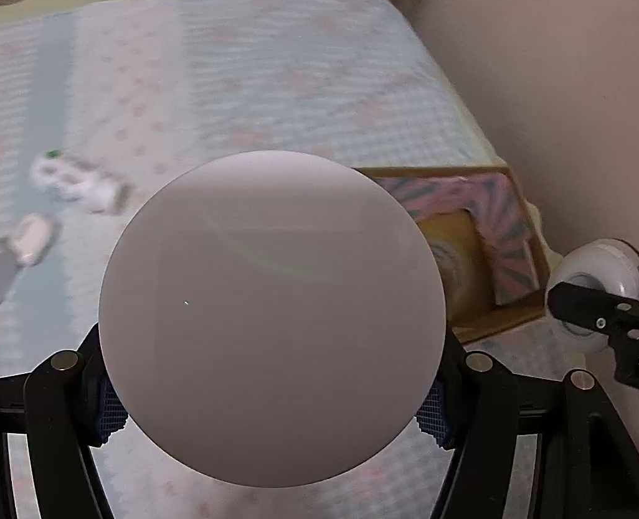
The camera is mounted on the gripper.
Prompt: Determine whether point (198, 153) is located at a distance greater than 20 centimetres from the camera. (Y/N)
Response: Y

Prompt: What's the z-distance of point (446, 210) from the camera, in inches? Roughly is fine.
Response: 18 inches

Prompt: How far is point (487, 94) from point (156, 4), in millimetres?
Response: 703 millimetres

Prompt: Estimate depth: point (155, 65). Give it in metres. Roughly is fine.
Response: 0.44 metres

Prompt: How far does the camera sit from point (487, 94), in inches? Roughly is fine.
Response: 29 inches

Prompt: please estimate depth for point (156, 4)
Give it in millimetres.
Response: 481 millimetres

